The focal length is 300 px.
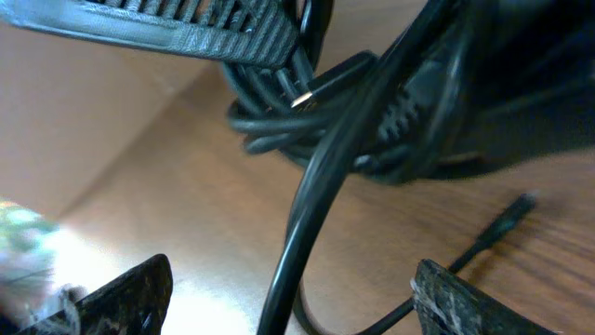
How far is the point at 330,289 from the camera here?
222mm

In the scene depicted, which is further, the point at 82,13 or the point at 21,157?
the point at 21,157

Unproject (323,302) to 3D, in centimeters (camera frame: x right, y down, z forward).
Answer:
(2.1, 9.9, 21.9)

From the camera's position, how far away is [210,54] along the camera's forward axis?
0.327ft

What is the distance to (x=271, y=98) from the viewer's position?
0.371ft

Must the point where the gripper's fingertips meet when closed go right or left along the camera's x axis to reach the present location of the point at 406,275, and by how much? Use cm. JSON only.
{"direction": "right", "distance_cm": 7.3}

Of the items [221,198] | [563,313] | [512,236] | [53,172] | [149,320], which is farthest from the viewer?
[53,172]

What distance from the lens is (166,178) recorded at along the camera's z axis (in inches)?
20.17

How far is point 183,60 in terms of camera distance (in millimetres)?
760

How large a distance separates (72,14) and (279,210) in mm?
241

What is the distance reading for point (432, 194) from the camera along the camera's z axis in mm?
220

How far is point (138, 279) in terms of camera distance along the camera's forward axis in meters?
0.08

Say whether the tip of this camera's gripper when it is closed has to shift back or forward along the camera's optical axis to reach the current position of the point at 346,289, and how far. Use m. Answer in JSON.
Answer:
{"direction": "forward", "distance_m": 0.120}

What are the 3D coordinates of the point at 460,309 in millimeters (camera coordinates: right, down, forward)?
(39, 33, 70)

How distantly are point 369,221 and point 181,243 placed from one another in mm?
243

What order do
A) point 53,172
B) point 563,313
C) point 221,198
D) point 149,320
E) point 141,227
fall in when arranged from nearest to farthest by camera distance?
point 149,320, point 563,313, point 221,198, point 141,227, point 53,172

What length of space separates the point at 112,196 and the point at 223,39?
0.63 metres

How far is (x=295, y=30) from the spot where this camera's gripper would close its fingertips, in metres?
0.08

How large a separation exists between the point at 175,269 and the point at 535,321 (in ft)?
1.07

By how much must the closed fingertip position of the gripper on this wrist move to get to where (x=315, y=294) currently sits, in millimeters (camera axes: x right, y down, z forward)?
(16, 61, 131)

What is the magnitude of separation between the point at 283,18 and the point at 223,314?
25.0 cm

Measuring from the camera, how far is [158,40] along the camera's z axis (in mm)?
93

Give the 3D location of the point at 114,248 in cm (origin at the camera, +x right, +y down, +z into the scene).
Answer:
(-28.0, 12.8, 46.5)

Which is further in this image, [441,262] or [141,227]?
[141,227]

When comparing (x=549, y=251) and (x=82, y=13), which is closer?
(x=82, y=13)

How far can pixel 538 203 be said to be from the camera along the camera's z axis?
178mm
